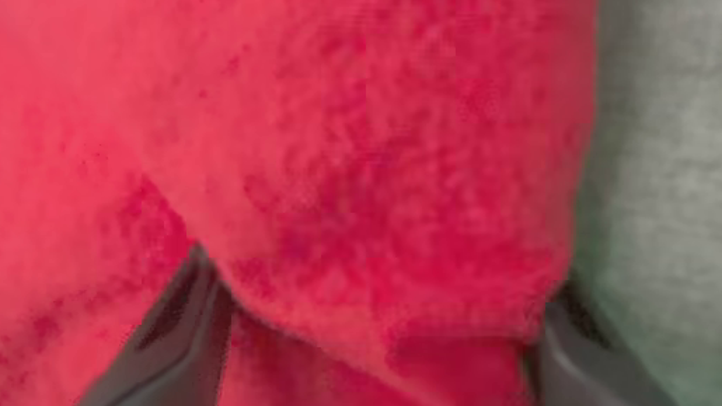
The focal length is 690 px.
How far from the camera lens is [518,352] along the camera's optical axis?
0.296 ft

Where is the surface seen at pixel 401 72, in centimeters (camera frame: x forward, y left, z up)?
(7.8, -0.5, 1.5)

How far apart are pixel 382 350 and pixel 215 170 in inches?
1.18

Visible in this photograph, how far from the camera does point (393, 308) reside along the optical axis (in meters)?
0.084

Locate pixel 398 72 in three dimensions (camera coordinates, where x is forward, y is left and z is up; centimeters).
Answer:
(7.8, -0.4, 1.5)

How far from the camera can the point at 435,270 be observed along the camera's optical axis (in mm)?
84

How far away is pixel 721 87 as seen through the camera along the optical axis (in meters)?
0.076

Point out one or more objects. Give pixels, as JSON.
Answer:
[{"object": "garment", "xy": [170, 27]}]

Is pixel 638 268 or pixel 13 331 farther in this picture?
pixel 13 331

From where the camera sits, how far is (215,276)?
96mm

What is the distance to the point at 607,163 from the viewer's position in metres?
0.084

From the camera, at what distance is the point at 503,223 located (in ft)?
0.271

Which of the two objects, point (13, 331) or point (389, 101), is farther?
point (13, 331)

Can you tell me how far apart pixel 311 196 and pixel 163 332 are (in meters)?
0.027

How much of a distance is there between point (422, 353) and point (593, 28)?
0.145 feet

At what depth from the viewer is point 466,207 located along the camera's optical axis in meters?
0.082

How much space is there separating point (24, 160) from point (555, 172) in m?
0.092
